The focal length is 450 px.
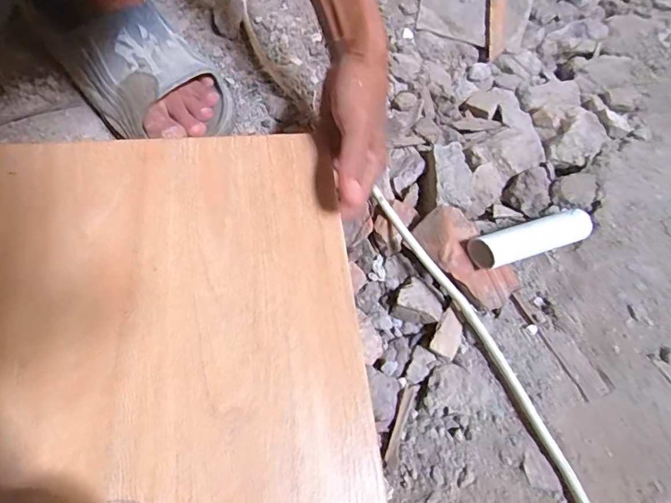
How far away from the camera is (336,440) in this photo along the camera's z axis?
0.959ft

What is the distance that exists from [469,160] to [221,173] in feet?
0.92

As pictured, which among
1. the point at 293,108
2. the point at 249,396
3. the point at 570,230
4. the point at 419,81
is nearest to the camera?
the point at 249,396

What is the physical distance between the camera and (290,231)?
1.159ft

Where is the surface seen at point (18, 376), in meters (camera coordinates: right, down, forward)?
(-0.204, 0.081, 0.275)

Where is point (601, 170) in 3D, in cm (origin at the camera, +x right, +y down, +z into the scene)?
(28.6, -8.7, 50.1)

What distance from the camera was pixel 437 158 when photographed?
480mm

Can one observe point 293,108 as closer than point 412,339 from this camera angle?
No

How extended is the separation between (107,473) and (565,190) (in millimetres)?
482

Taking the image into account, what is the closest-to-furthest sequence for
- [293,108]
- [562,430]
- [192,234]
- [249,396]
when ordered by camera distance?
1. [249,396]
2. [192,234]
3. [562,430]
4. [293,108]

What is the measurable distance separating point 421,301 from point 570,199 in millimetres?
198

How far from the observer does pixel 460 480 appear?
0.36 meters

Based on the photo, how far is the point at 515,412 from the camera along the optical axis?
0.40 meters

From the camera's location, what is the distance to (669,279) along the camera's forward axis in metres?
0.44

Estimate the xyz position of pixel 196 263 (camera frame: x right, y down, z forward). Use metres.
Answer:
(-0.105, 0.009, 0.329)

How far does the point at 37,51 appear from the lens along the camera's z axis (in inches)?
19.57

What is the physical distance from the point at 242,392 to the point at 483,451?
0.22 meters

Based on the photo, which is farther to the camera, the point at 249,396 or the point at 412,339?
the point at 412,339

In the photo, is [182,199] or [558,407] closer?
[182,199]

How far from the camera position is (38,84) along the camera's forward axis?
488mm

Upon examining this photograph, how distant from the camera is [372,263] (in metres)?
0.45

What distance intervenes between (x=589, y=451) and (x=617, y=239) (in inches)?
8.02

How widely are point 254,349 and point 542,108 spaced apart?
446mm
